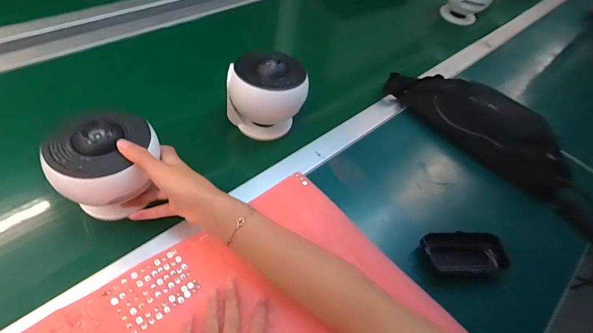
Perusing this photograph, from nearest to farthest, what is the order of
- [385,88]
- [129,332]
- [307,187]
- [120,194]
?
[129,332]
[120,194]
[307,187]
[385,88]

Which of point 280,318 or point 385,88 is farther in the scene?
point 385,88

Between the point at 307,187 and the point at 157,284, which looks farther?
the point at 307,187

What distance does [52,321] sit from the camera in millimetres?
332

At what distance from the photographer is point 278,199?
0.467 metres

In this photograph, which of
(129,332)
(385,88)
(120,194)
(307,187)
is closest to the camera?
(129,332)

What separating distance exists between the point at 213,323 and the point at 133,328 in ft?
0.257

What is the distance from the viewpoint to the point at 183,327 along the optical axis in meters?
0.351

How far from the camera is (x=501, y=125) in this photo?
0.515m

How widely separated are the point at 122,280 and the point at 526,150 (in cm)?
54.5

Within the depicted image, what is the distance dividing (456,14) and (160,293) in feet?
3.078

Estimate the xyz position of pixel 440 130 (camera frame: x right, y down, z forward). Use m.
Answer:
(0.242, -0.060, 0.575)

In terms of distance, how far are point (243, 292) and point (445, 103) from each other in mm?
473

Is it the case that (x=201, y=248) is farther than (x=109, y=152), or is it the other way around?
(x=201, y=248)

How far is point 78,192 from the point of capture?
35.9 cm

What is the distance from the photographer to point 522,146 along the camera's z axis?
485mm

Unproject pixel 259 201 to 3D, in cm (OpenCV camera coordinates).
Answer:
(-5.1, 4.8, 47.3)

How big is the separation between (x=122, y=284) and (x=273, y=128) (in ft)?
0.957

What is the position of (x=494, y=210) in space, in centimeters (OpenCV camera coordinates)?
(28.3, 6.3, 49.5)

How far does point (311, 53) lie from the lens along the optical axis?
102.5 centimetres

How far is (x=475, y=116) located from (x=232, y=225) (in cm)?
43.8

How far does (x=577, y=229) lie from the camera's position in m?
0.493

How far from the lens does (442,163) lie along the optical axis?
0.550 metres
